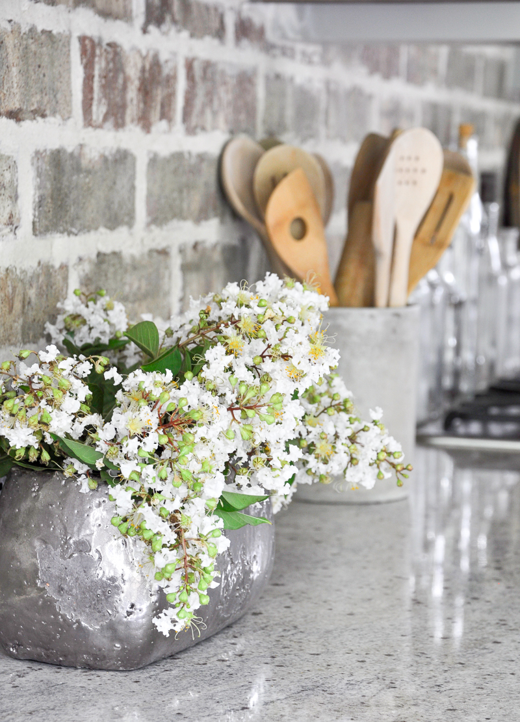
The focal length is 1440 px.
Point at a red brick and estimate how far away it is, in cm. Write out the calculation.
Position in the image: (125, 86)
Edges: (83, 69), (175, 106)
Apparent size = √((175 - 83)² + (106 - 69)²) = 99 px
Actual size ≈ 7.6 cm
Depth = focal length · actual size / apparent size = 1440 · 7.6 / 99 = 110.5 cm
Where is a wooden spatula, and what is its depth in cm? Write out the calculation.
Position in the image: (411, 199)
Edges: (395, 305), (422, 128)
Apparent size = √((422 - 395)² + (305 - 128)²) = 179 px
Actual size ≈ 15.0 cm
Depth = focal length · actual size / apparent size = 1440 · 15.0 / 179 = 120.7 cm
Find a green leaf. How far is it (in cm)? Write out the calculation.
Position in the image: (239, 519)
Edges: (214, 513), (270, 522)
Apparent size = √((270 - 214)² + (522 - 513)²) = 57 px
Actual size ≈ 3.5 cm
Depth = focal length · actual size / apparent size = 1440 · 3.5 / 57 = 88.4 cm
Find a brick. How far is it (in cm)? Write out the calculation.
Position in the image: (83, 190)
Edges: (34, 197), (134, 182)
Apparent size = √((134 - 34)² + (197 - 182)²) = 101 px
Actual size ≈ 7.3 cm
Depth = focal length · actual size / apparent size = 1440 · 7.3 / 101 = 104.1 cm
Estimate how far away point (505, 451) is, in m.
1.389
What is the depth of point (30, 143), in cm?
98.8
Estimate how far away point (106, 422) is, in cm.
87.6
